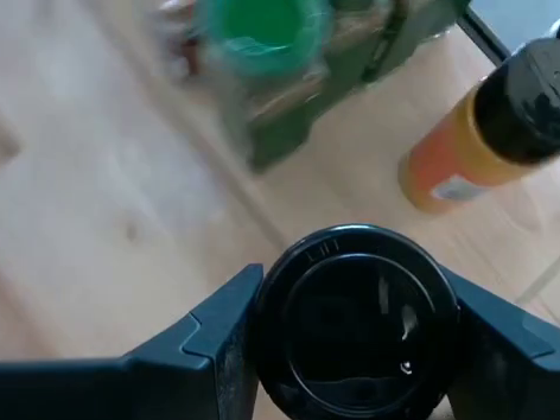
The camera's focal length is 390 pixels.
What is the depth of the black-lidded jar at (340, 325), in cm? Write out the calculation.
Actual span ≈ 4.2 cm
Edges: (256, 325), (459, 325)
Span in the image = 459 − 256 = 203 px
Distance from the camera = focal length × actual span ÷ span in the image = 390 × 4.2 ÷ 203 = 8.1 cm
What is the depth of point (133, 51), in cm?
29.2
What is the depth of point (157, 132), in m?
0.282
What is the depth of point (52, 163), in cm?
26.7
